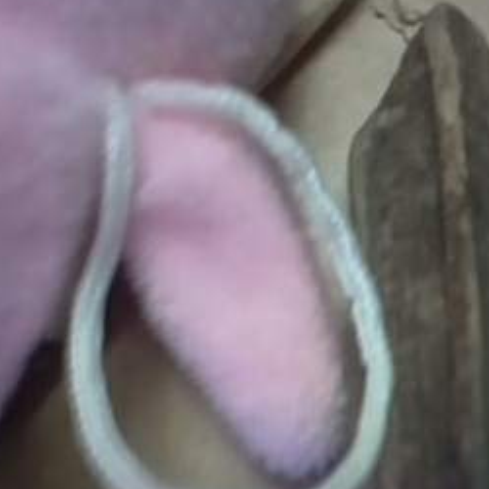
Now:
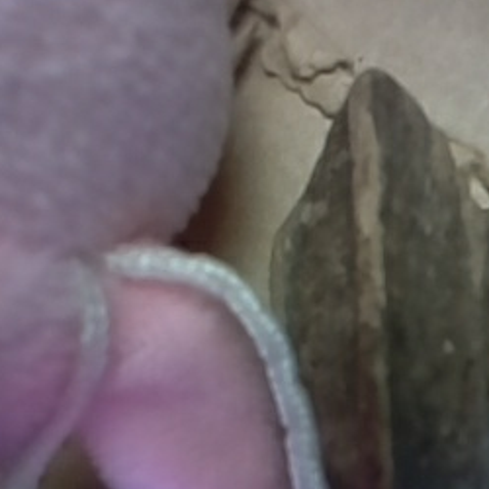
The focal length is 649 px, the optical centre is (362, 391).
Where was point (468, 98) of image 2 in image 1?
out of view
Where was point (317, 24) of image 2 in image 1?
out of view
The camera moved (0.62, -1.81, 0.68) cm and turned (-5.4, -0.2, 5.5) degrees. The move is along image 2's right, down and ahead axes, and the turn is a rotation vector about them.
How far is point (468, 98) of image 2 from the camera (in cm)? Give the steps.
Same point in image 1: out of view, so can't triangulate
Depth ≈ 6.2 cm
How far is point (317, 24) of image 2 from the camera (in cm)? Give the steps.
Same point in image 1: out of view, so can't triangulate
Depth ≈ 6.1 cm
